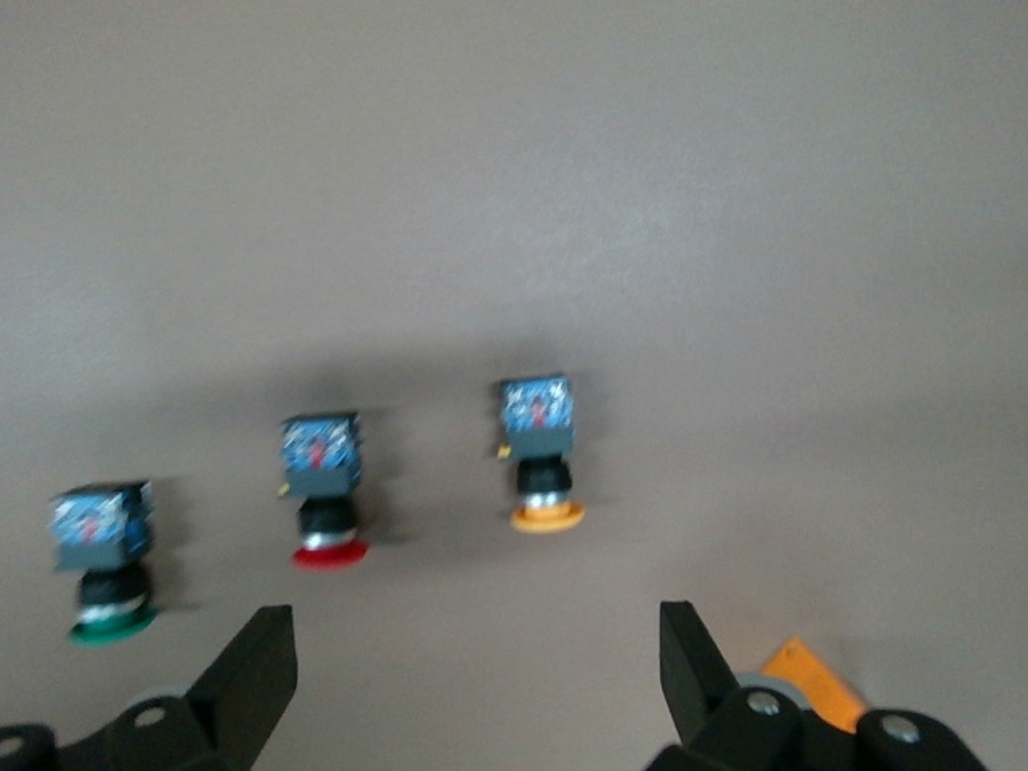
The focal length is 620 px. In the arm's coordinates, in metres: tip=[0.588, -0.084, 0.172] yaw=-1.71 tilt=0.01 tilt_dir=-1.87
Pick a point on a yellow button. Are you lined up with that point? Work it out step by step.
Yellow button: pixel (542, 452)
Going straight down, the gripper lands at: (491, 457)
Gap right in the picture ~ 0.026 m
Gap up in the picture ~ 0.009 m
Picture right, in the arm's axes = (cos(yaw), sin(yaw)) = (cos(-1.71), sin(-1.71)) = (-0.139, -0.990)
Picture up, in the arm's axes = (-sin(yaw), cos(yaw)) = (0.990, -0.139)
Move = gap right * picture right + gap up * picture up = 0.026 * (-0.139, -0.990) + 0.009 * (0.990, -0.139) = (0.005, -0.027) m
New position = tip + move = (0.588, -0.084) + (0.005, -0.027) = (0.593, -0.111) m
Distance to move = sqrt(0.005**2 + (-0.027)**2) = 0.027 m
Lined up (within 0.02 m)? 0.027 >= 0.02, so no
